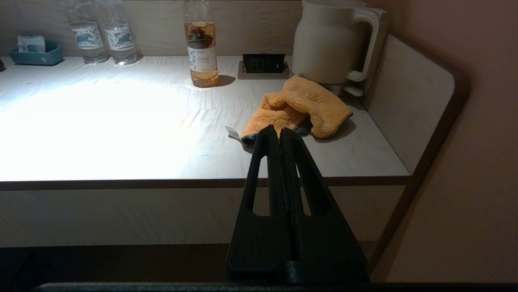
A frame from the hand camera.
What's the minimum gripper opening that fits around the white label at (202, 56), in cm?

5.9

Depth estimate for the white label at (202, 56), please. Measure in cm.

56.1

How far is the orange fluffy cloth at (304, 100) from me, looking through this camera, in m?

0.441

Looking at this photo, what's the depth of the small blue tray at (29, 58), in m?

0.691

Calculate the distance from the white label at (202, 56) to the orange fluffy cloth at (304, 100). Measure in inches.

10.3

